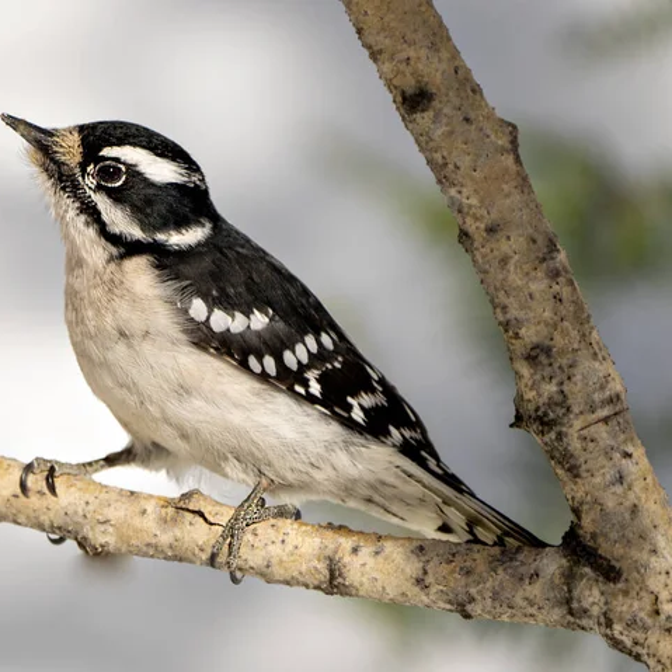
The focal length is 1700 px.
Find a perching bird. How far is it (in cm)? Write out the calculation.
Location: (226, 350)
Opposite edges: (3, 118), (542, 543)
Apparent size = sqrt((542 - 3)**2 + (543 - 118)**2) = 686 px
Real size ~ 15.3 cm
Depth = focal length * real size / apparent size = 1700 * 15.3 / 686 = 37.9 cm
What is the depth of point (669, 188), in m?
0.40
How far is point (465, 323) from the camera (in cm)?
43.0
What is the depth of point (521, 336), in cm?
30.8
